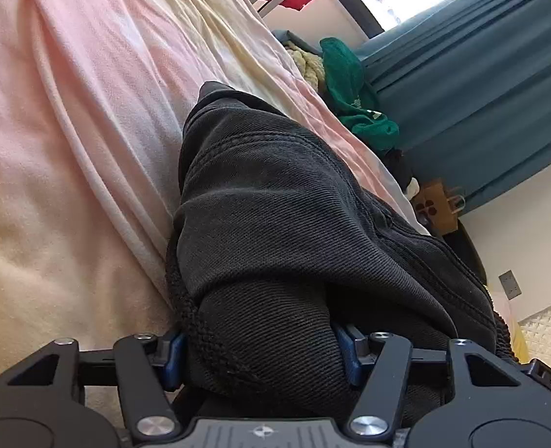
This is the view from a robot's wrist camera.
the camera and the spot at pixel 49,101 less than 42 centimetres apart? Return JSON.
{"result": true}
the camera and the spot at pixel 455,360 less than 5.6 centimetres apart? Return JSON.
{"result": false}
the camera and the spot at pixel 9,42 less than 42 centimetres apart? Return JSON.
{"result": true}
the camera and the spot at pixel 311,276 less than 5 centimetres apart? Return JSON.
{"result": false}
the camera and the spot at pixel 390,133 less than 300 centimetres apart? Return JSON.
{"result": true}
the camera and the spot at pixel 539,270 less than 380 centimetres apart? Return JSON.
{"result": true}
